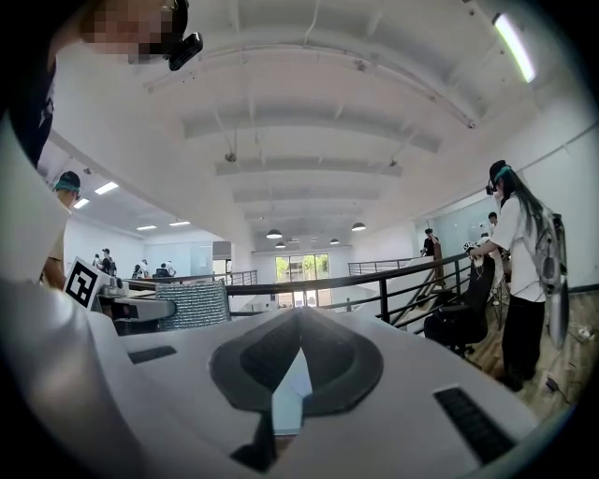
The scrubber seen at 192,306 is at a depth of 0.20 m.
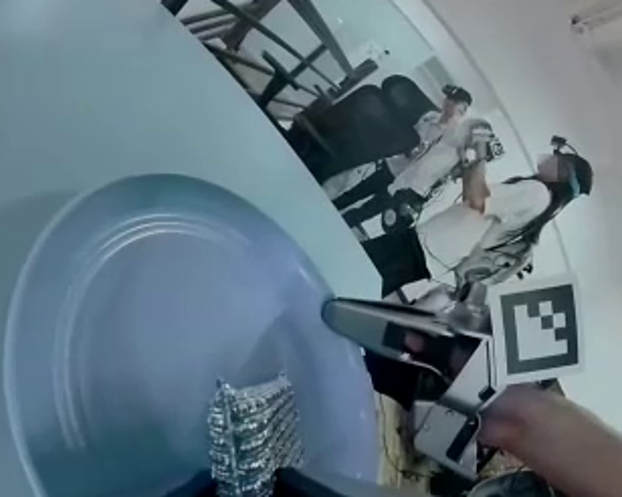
The scrubber seen at 253,453 is at a depth of 0.08 m.
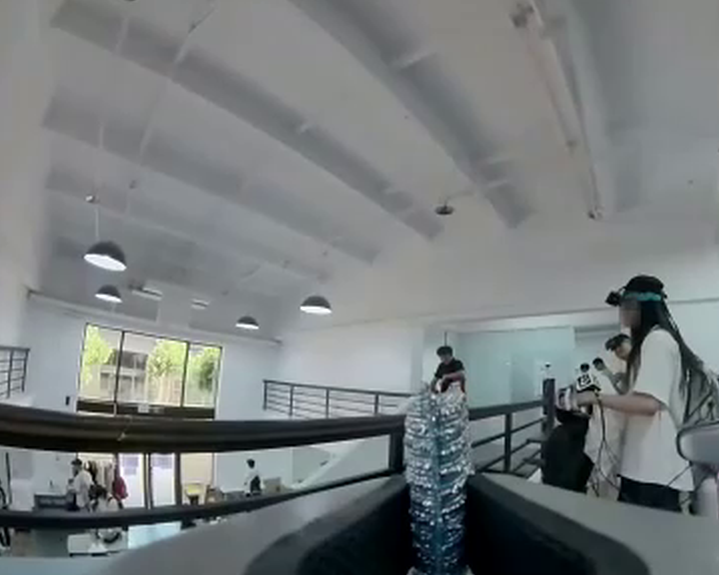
The scrubber seen at 433,511 is at a depth of 0.08 m.
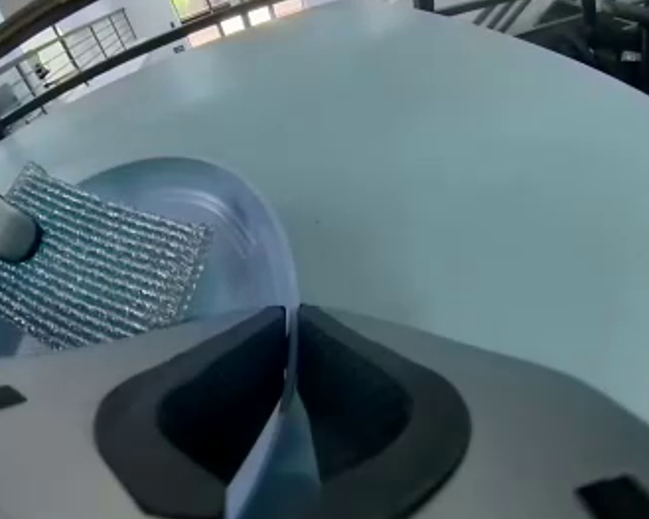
The spot at 496,111 is at a depth of 0.21 m.
